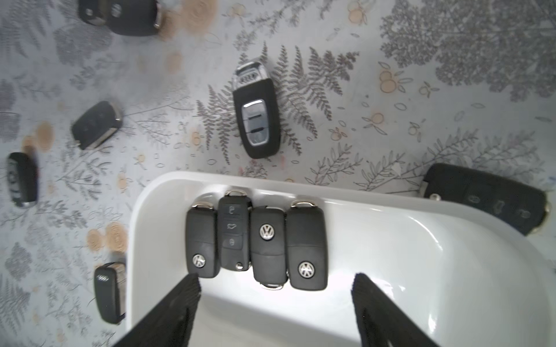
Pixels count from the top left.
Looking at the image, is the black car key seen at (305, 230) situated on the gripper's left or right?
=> Easy: right.
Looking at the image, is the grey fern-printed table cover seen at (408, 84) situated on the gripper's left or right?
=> Easy: right.
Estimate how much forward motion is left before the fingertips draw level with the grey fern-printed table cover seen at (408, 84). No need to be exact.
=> About 10 centimetres, forward only.
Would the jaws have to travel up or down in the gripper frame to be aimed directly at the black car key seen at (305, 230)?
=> You'd move down.
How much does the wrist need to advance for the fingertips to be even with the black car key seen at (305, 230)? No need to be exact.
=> Around 6 centimetres forward.
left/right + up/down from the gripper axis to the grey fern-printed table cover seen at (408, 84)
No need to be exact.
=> It's 10 centimetres right and 8 centimetres up.
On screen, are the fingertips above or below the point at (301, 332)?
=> In the image, the fingertips are above the point at (301, 332).
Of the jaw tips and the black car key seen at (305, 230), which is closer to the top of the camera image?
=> The black car key seen at (305, 230) is closer to the top edge than the jaw tips.
